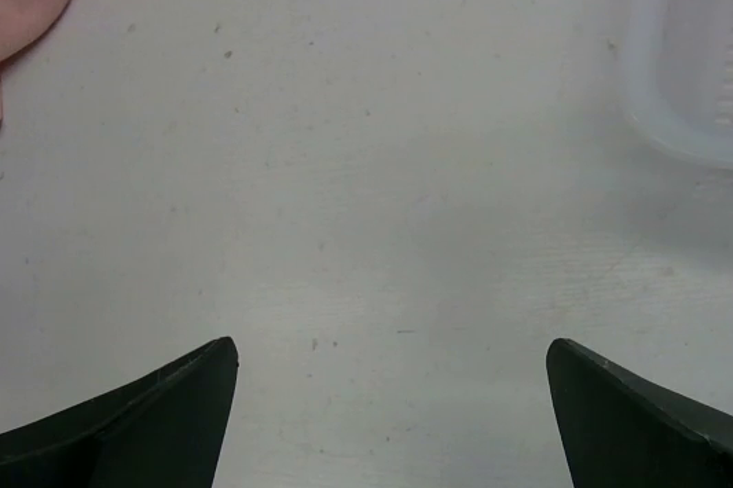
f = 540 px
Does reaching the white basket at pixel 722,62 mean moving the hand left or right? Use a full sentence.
The side of the gripper that the white basket at pixel 722,62 is on is the right.
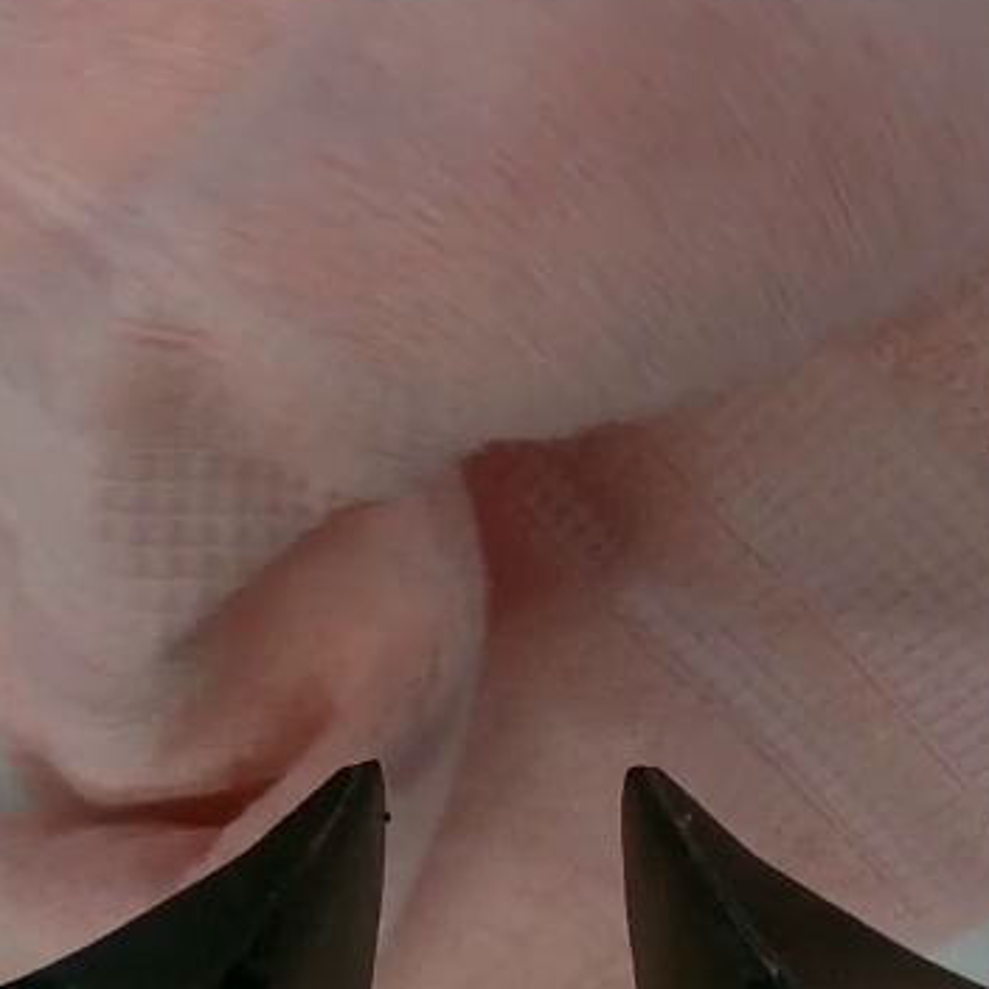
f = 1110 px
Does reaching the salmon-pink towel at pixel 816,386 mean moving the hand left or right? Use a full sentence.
The side of the gripper that the salmon-pink towel at pixel 816,386 is on is the right.
